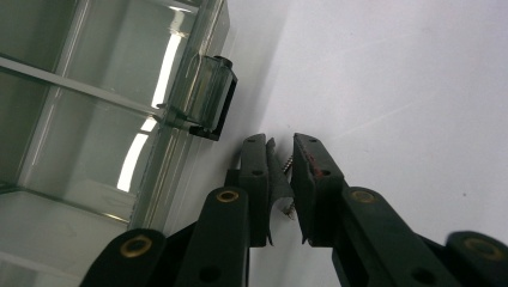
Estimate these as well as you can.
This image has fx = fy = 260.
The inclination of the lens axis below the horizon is 88 deg.
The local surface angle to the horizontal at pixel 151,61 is 0 deg.
